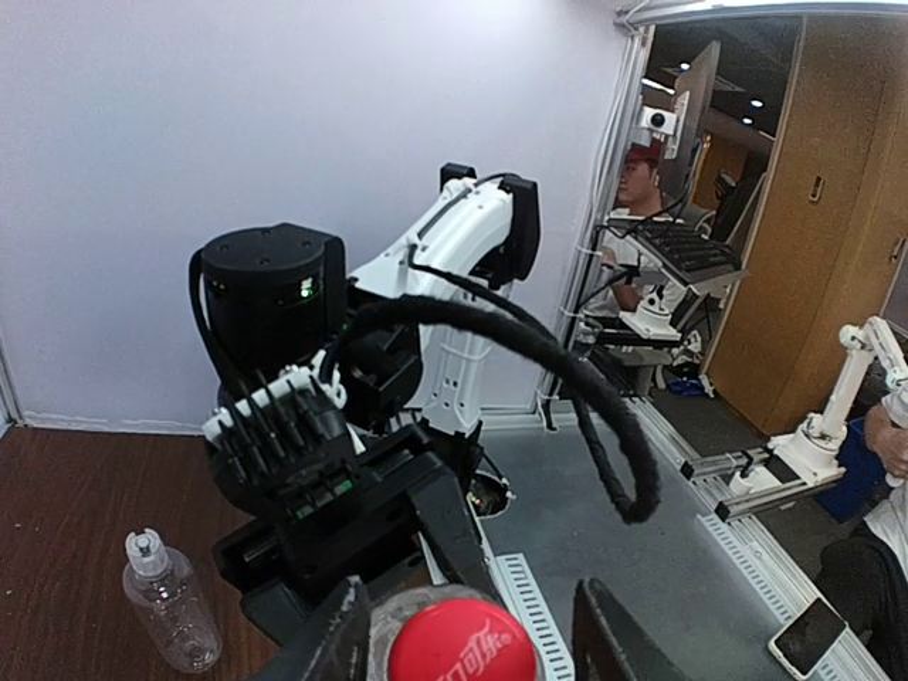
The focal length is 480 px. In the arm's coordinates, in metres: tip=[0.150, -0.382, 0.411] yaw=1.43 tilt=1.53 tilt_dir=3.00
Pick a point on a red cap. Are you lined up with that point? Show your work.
Red cap: pixel (461, 637)
Where the gripper would land if it went straight down: below the image
Offset right in the image ≈ -0.002 m
Offset up in the image ≈ -0.012 m (measured parallel to the ground, though from here the point appears above the landing spot)
Image right, in the arm's axes = (cos(yaw), sin(yaw)) = (cos(1.43), sin(1.43)) = (0.140, 0.990)
Image up, in the arm's axes = (-sin(yaw), cos(yaw)) = (-0.990, 0.140)
Move = offset right * image right + offset up * image up = -0.002 * (0.140, 0.990) + (-0.012) * (-0.990, 0.140) = (0.012, -0.004) m
Target = tip + move = (0.150, -0.382) + (0.012, -0.004) = (0.162, -0.386) m
Distance to move = sqrt(0.012^2 + (-0.004)^2) = 0.013 m
Lined up (within 0.02 m)? 0.013 < 0.02, so yes
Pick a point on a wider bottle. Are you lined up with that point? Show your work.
Wider bottle: pixel (159, 575)
Where the gripper would land if it went straight down: below the image
Offset right in the image ≈ -0.218 m
Offset up in the image ≈ 0.131 m
Image right, in the arm's axes = (cos(yaw), sin(yaw)) = (cos(1.43), sin(1.43)) = (0.140, 0.990)
Image up, in the arm's axes = (-sin(yaw), cos(yaw)) = (-0.990, 0.140)
Move = offset right * image right + offset up * image up = -0.218 * (0.140, 0.990) + 0.131 * (-0.990, 0.140) = (-0.160, -0.197) m
Target = tip + move = (0.150, -0.382) + (-0.160, -0.197) = (-0.010, -0.579) m
Distance to move = sqrt((-0.160)^2 + (-0.197)^2) = 0.254 m
Lined up (within 0.02 m)? 0.254 >= 0.02, so no
